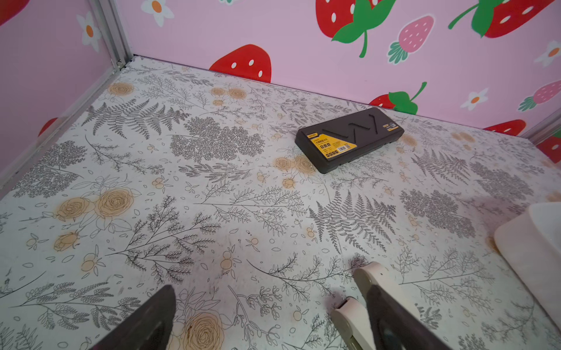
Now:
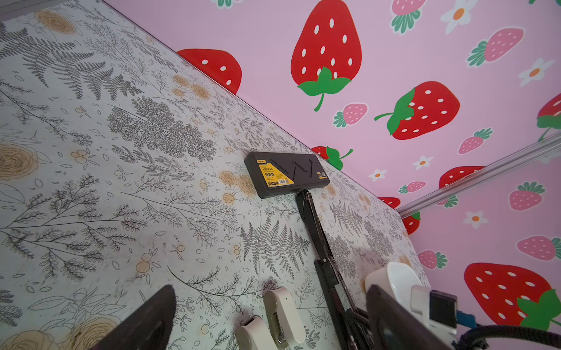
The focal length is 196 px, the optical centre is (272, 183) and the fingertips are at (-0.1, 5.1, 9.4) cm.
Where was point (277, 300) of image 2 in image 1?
[371, 277]
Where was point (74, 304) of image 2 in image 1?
[181, 302]
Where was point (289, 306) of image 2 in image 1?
[388, 282]
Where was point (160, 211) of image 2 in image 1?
[229, 212]
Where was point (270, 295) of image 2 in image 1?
[361, 274]
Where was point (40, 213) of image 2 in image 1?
[143, 234]
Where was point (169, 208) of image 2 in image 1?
[236, 207]
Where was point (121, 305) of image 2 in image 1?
[216, 300]
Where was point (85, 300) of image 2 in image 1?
[188, 299]
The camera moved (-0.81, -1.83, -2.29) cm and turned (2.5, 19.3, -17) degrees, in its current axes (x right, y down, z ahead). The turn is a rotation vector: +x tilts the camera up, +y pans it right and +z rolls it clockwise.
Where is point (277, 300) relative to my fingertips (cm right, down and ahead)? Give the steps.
Same point in image 1: (371, 277)
Lens distortion: small
Without the rotation = (371, 277) rotated by (-2.5, -19.3, 17) degrees = (270, 294)
Shift in x = 270 - 277 = -7 px, too small to triangulate
Depth by eye ≈ 26.2 cm
Right of the camera ≈ 0.7 cm
Down from the camera ≈ 14.6 cm
From the fingertips = (right, down, depth) - fingertips = (0.7, 14.6, 26.2) - (-0.1, 5.1, 9.4) = (0.8, 9.5, 16.8) cm
Between the fingers? no
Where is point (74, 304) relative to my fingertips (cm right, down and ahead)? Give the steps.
Same point in image 1: (181, 302)
Lens distortion: small, but non-square pixels can throw off triangulation
Depth by eye ≈ 17.1 cm
Right of the camera ≈ -17.3 cm
Down from the camera ≈ 9.9 cm
From the fingertips = (right, down, depth) - fingertips = (-17.3, 9.9, 17.1) - (-0.1, 5.1, 9.4) = (-17.2, 4.8, 7.7) cm
Between the fingers? no
